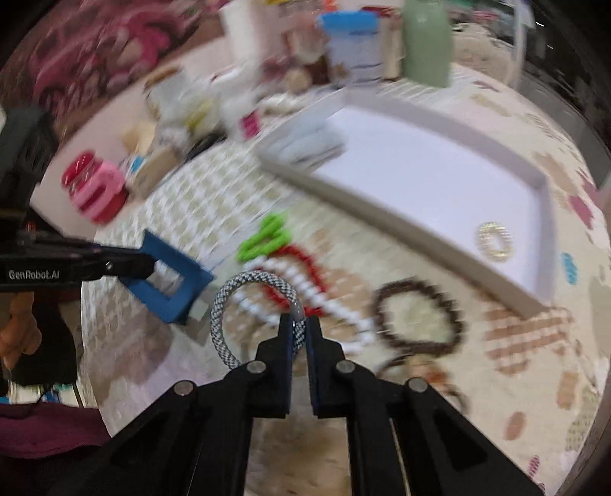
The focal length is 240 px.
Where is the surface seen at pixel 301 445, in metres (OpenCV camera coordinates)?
(0.004, 0.129, 0.125)

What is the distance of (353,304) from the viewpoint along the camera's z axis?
171 mm

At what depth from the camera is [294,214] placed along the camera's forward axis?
0.22 metres

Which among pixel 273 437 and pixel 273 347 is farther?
pixel 273 437

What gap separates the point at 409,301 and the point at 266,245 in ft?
0.41

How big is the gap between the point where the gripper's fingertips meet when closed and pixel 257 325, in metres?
0.06

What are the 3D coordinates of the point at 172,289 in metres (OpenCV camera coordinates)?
(-0.121, 0.028, 0.209)

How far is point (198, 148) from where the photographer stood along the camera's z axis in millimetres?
325

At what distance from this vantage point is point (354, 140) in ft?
0.86

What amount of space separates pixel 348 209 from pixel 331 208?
16mm

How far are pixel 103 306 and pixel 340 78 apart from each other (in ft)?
1.71

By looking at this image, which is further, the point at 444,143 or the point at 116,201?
the point at 116,201

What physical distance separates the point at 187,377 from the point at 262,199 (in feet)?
0.62

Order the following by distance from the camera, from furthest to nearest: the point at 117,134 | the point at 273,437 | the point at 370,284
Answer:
the point at 117,134 → the point at 370,284 → the point at 273,437

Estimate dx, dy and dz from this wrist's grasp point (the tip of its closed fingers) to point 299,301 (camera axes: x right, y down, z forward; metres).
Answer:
(0.001, -0.013, 0.003)

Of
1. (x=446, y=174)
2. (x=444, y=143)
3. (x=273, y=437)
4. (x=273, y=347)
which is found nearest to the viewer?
(x=273, y=347)

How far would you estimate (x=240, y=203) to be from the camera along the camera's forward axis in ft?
0.81

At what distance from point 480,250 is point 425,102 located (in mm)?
322

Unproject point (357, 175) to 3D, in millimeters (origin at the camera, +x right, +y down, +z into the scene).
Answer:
(67, -91, 231)

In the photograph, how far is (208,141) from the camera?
1.075 ft

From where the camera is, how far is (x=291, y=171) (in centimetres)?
22.2

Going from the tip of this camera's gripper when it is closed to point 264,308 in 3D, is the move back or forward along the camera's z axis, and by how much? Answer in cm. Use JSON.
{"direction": "forward", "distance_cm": 5.4}

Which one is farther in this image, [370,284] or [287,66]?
[287,66]

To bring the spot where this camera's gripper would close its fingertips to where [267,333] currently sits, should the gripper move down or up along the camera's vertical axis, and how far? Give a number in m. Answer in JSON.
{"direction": "down", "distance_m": 0.019}

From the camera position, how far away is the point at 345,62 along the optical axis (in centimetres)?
29.1

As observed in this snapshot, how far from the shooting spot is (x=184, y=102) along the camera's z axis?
0.979ft

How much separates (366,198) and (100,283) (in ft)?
1.10
